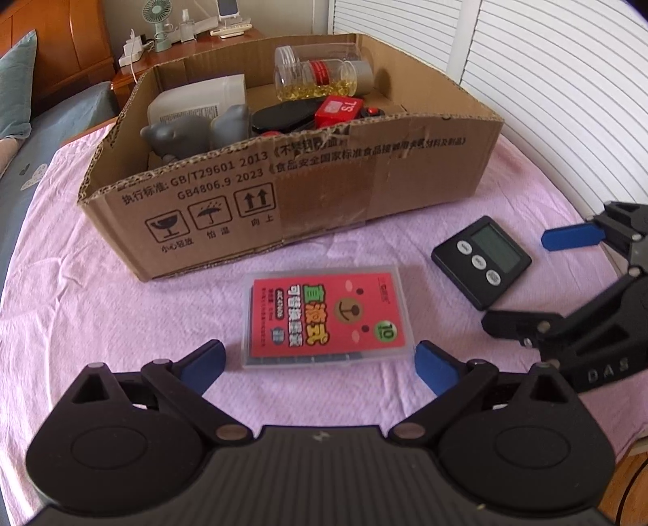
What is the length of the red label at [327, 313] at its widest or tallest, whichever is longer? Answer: 7.8 cm
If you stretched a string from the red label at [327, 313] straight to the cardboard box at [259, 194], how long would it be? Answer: 6.9 cm
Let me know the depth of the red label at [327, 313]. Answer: 15.3 cm
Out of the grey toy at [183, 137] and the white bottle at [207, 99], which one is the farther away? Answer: the white bottle
